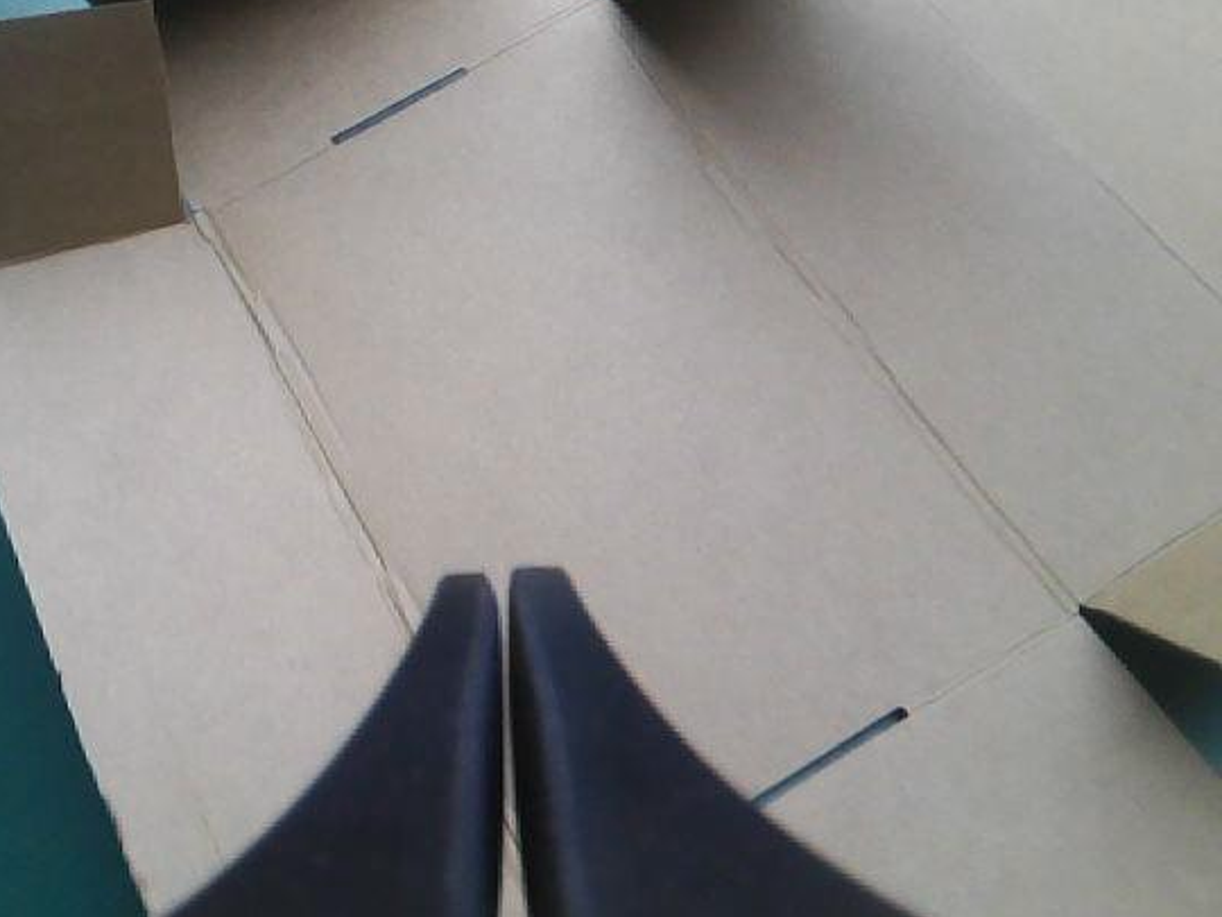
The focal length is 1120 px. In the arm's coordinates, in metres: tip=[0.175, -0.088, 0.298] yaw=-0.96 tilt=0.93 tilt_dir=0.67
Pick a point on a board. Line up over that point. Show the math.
Board: at (634, 327)
Where the gripper would land: (572, 912)
Offset right in the picture: about 0.035 m
Offset up in the picture: about 0.191 m
Picture right, in the arm's axes = (cos(yaw), sin(yaw)) = (cos(-0.96), sin(-0.96)) = (0.574, -0.819)
Picture up, in the arm's axes = (-sin(yaw), cos(yaw)) = (0.819, 0.574)
Move = offset right * picture right + offset up * picture up = 0.035 * (0.574, -0.819) + 0.191 * (0.819, 0.574) = (0.177, 0.081) m
Goal = tip + move = (0.175, -0.088) + (0.177, 0.081) = (0.352, -0.007) m
Distance to move = sqrt(0.177^2 + 0.081^2) = 0.195 m
Lined up before the move (within 0.02 m)? 0.195 >= 0.02, so no
